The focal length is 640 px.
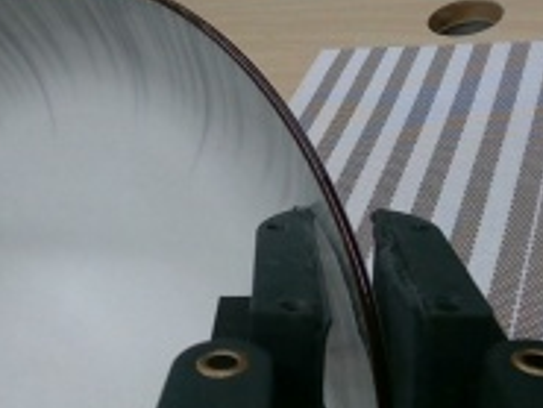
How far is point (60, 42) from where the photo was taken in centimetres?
14.3

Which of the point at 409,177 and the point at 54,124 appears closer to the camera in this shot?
the point at 54,124

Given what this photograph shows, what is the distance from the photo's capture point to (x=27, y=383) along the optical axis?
16.7 cm

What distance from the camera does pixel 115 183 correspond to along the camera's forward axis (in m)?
0.151

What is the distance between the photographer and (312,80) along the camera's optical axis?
0.425 metres

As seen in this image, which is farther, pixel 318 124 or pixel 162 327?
pixel 318 124

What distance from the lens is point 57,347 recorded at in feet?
0.543

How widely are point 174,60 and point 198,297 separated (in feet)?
0.163

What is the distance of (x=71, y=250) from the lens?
0.164 metres

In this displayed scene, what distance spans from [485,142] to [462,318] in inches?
10.88

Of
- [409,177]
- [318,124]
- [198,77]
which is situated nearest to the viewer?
[198,77]

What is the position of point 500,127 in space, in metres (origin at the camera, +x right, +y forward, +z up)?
(0.121, 0.336, 0.040)

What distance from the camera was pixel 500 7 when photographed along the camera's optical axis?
42.7 cm

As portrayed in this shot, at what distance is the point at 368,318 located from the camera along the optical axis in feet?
0.280

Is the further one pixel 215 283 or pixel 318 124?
pixel 318 124

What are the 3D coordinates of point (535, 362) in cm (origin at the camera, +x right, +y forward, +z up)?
(2.9, 6.9, -1.7)

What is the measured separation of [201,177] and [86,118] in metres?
0.039

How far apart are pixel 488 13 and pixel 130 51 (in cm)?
37.2

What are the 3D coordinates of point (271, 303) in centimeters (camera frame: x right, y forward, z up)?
(0.0, 7.5, -1.2)

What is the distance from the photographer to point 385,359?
0.084 metres

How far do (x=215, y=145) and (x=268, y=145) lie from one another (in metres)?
0.017

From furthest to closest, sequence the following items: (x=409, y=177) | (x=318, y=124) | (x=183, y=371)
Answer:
(x=318, y=124)
(x=409, y=177)
(x=183, y=371)

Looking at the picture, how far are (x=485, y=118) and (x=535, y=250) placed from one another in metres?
0.100
